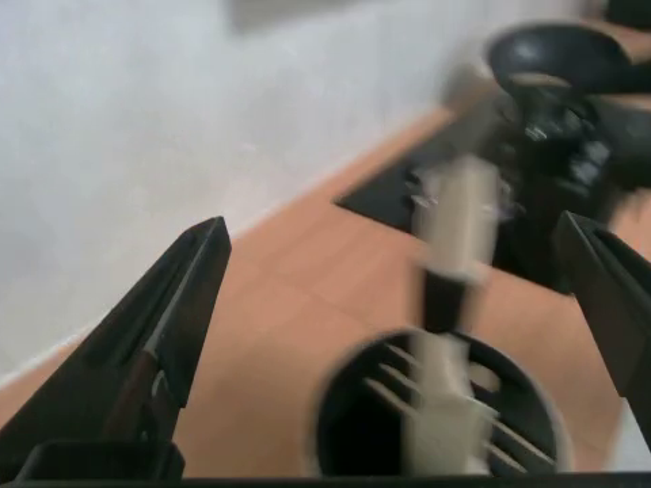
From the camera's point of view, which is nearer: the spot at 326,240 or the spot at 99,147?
The spot at 99,147.
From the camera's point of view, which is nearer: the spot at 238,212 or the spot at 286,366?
The spot at 286,366.
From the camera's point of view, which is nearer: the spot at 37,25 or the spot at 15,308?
The spot at 37,25.
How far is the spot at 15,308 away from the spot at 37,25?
About 28.8 centimeters.
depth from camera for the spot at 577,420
About 40.8 centimeters.
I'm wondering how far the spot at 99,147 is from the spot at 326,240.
About 32.1 centimeters.
